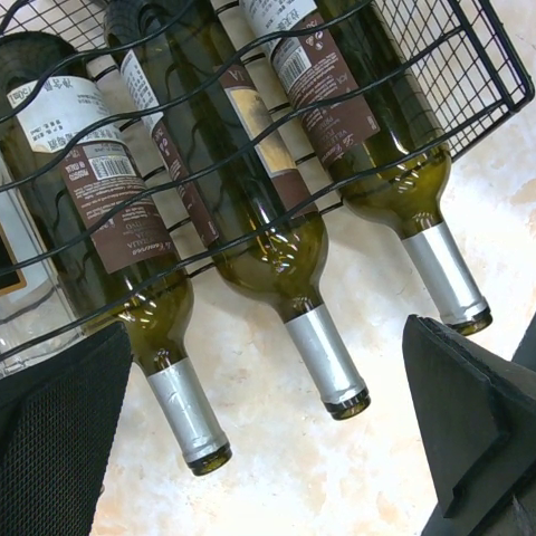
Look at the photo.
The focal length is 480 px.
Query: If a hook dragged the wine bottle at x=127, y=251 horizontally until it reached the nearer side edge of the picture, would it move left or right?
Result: Left
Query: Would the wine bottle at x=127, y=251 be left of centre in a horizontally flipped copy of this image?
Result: No
